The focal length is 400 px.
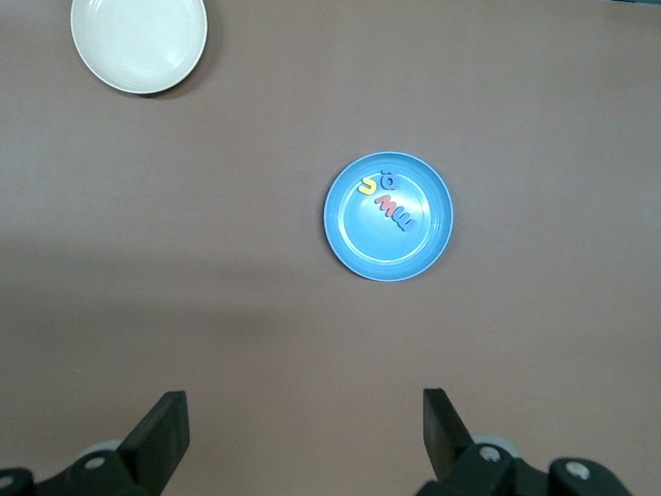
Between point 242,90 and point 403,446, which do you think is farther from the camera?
point 403,446

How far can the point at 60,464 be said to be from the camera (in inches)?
25.73

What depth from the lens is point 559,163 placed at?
63.0cm

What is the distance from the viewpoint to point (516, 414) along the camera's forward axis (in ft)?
2.158

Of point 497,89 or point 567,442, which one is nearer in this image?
point 497,89

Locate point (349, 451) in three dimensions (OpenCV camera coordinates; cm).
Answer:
(2.8, 33.4, 65.9)

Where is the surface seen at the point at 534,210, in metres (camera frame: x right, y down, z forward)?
(0.322, -0.063, 0.635)

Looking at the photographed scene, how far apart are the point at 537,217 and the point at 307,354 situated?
1.412ft

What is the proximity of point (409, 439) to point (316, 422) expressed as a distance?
0.157 metres

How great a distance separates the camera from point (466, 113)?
0.624 m

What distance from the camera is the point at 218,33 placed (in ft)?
1.999

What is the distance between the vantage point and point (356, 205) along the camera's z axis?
625 mm

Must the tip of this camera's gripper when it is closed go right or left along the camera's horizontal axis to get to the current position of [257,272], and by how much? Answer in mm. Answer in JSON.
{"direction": "left", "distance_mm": 109}

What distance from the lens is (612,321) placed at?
0.649 meters

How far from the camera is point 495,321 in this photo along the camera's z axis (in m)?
0.646

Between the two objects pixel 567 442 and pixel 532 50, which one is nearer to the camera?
pixel 532 50

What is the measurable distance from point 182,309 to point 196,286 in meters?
0.044

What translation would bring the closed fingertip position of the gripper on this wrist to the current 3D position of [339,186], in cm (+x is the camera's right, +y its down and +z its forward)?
(2.1, -15.6, 44.7)

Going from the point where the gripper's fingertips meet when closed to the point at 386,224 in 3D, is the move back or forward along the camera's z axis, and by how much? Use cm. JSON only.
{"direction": "forward", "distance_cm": 46.5}

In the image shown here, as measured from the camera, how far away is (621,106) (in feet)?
2.049

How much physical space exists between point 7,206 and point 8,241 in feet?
0.182

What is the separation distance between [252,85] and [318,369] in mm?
461

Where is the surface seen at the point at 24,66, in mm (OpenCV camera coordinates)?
(-473, -281, 608)

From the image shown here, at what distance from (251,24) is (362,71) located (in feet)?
0.605

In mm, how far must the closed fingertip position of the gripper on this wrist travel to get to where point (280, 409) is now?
534
